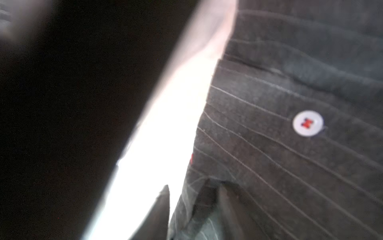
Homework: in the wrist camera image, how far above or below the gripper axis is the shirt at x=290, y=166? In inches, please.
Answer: You need 1.4 inches up.
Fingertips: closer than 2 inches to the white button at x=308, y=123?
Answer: no
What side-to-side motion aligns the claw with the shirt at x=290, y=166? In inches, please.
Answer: It's 2.0 inches to the right.
